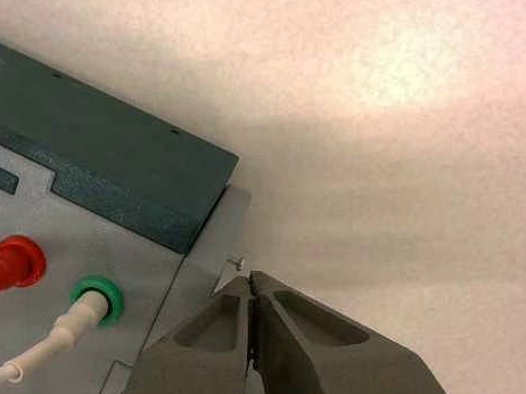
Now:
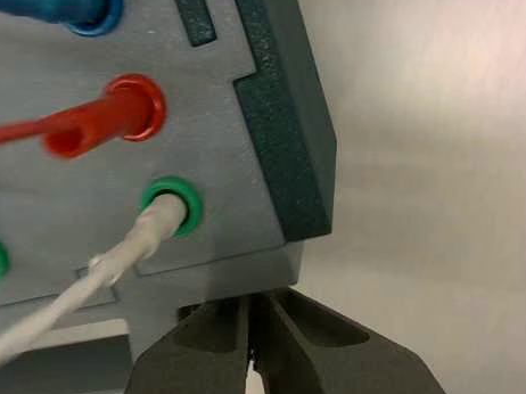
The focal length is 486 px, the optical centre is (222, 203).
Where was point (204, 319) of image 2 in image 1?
on the gripper
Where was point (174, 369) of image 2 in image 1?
on the gripper
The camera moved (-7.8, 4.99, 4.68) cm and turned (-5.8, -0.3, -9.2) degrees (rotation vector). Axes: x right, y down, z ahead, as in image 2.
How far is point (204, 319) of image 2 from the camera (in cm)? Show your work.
Match in image 1: it moves with the camera, so can't triangulate
Estimated depth: about 10.0 cm
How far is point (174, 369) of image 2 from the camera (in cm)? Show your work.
Match in image 1: it moves with the camera, so can't triangulate
Estimated depth: about 7.7 cm
